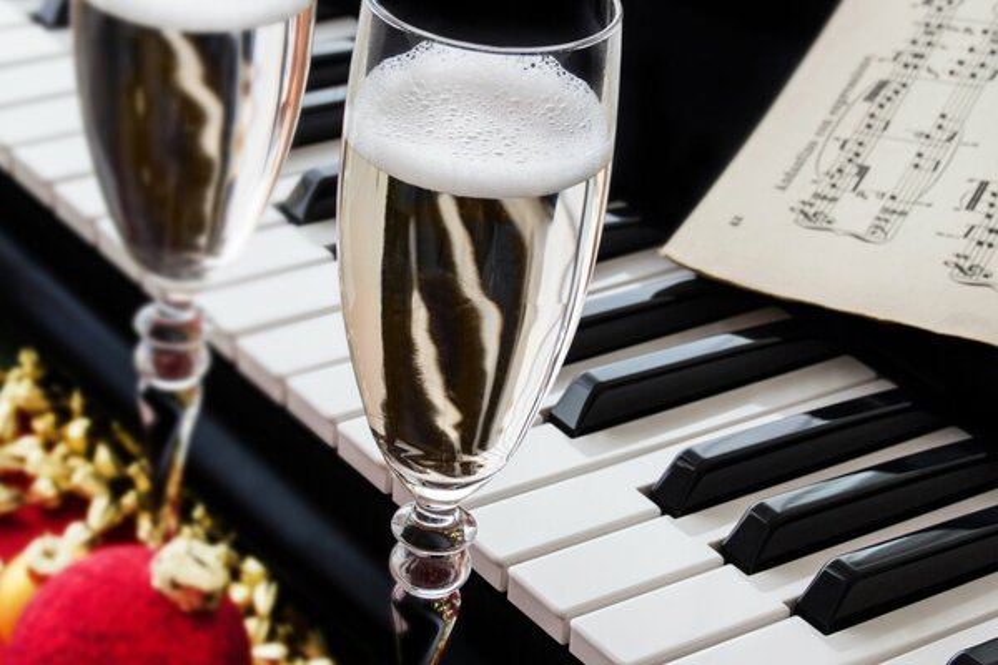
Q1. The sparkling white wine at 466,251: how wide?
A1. 5.2 centimetres.

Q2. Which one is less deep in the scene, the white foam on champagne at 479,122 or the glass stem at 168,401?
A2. The white foam on champagne.

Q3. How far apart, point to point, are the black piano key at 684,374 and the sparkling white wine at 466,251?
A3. 20.0 centimetres.

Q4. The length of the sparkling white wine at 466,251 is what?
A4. 9.1 centimetres.

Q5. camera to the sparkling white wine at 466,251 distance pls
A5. 60.3 centimetres.

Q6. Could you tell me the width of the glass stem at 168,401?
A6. 1.6 centimetres.

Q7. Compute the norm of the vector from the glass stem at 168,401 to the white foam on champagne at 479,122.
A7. 22.2 centimetres.

